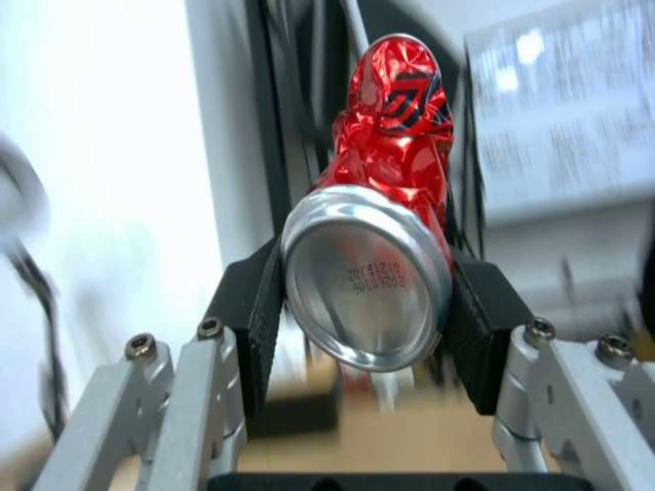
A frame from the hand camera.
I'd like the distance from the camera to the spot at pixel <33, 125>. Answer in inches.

20.8 inches

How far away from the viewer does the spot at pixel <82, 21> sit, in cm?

48.0 centimeters

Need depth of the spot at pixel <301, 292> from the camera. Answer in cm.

11.3 centimeters

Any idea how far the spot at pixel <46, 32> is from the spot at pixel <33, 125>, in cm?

11.8 centimeters

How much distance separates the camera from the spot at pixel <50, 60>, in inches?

19.4 inches

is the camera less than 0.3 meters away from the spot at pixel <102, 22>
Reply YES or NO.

NO

